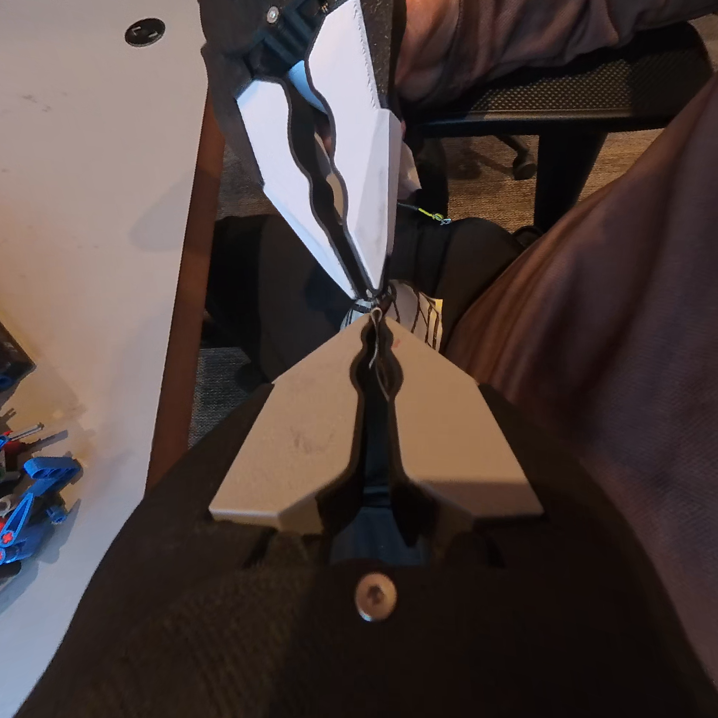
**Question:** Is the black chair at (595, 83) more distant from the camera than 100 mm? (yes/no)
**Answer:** Yes

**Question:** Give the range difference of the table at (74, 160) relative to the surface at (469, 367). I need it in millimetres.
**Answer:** 68 mm, approximately.

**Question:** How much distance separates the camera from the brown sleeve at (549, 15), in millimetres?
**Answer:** I'd say 199 mm.

